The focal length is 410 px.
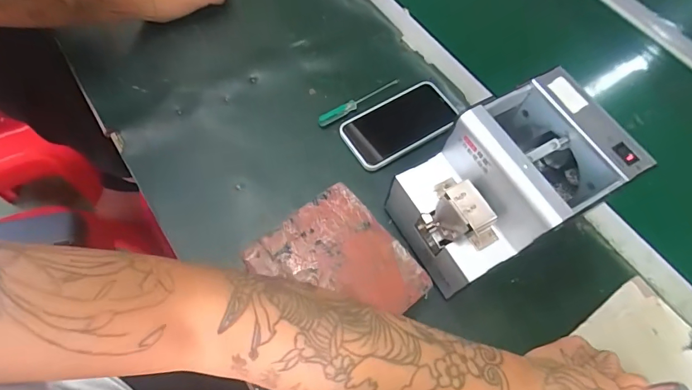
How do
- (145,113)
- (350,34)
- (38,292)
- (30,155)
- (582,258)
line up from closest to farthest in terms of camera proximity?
(38,292) < (582,258) < (145,113) < (350,34) < (30,155)

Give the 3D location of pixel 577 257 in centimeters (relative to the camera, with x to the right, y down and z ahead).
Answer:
(26.1, 7.1, 46.4)

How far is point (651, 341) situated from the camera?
425mm

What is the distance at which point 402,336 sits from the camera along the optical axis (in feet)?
1.000

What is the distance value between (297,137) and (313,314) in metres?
0.278

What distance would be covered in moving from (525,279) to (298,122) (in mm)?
328

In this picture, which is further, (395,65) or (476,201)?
(395,65)

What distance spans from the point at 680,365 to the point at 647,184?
0.310 metres

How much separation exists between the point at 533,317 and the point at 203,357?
332 mm

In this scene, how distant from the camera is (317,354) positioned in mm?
286

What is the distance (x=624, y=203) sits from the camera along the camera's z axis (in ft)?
2.096

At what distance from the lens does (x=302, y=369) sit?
0.287m

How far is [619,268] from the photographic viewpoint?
1.509ft

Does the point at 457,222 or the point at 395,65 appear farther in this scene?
the point at 395,65

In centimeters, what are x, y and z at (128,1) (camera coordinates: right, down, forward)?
(-26.8, -23.8, 50.6)

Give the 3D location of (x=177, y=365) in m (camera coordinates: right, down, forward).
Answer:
(-0.118, 0.118, 0.287)

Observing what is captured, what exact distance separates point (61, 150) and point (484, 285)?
31.00 inches

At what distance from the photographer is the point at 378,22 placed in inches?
23.56

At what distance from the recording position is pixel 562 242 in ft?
1.538

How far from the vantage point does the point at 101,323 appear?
0.235 meters

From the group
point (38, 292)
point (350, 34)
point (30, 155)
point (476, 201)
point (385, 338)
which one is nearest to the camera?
point (38, 292)

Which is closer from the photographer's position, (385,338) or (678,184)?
(385,338)

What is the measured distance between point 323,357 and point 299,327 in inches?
1.05
